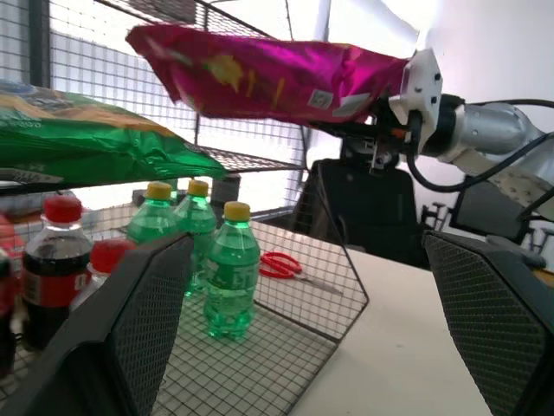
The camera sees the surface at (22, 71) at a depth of 32.1in.
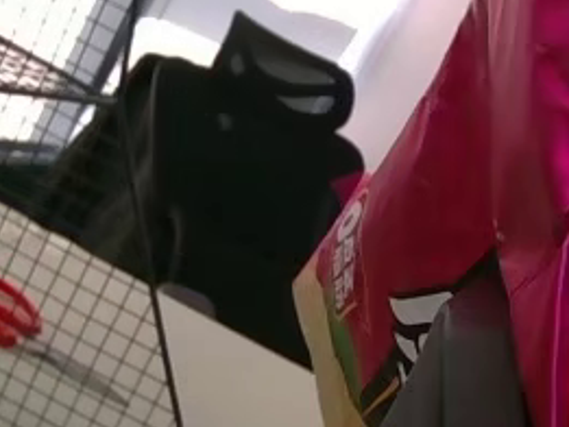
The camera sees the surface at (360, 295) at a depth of 5.7in.
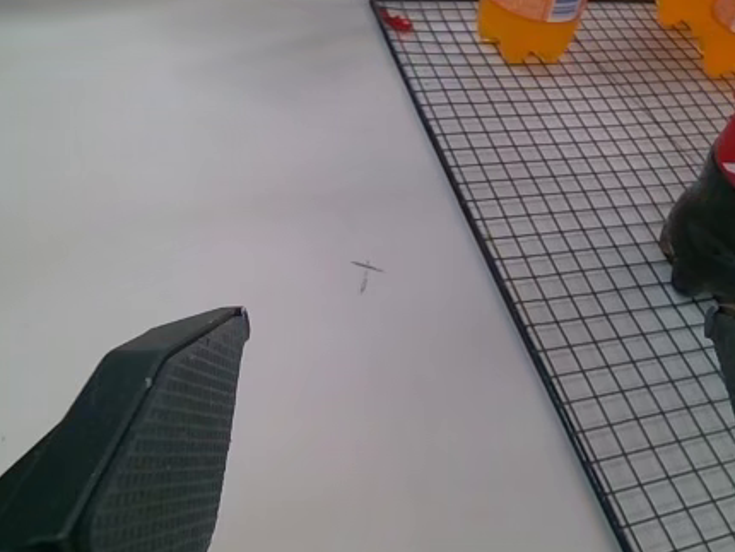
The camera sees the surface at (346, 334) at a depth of 10.6in.
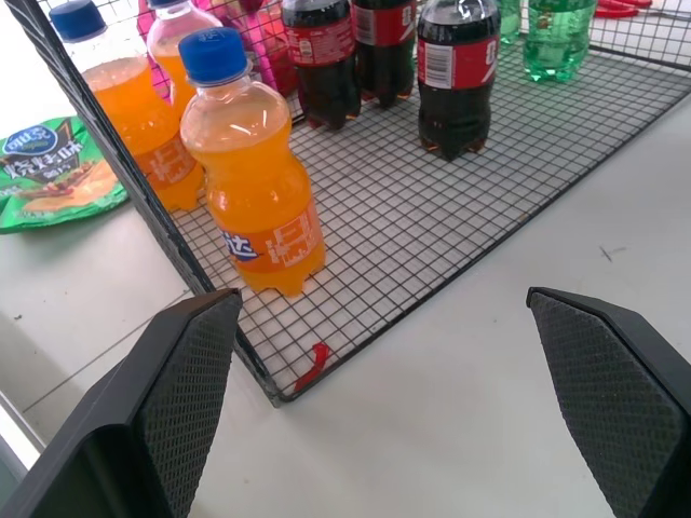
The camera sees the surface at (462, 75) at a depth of 12.2in.
